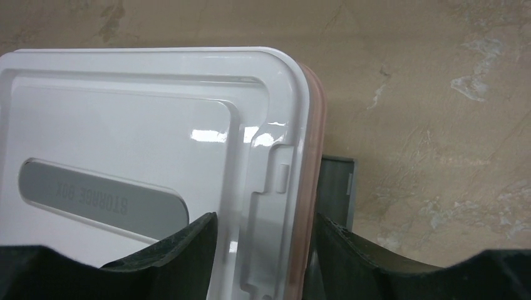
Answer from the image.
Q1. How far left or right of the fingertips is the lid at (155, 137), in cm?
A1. left 6.9 cm

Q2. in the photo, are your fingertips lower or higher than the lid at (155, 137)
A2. lower

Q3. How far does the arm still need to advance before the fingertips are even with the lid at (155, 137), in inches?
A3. 1.9 in

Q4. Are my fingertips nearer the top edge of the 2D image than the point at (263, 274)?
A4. yes

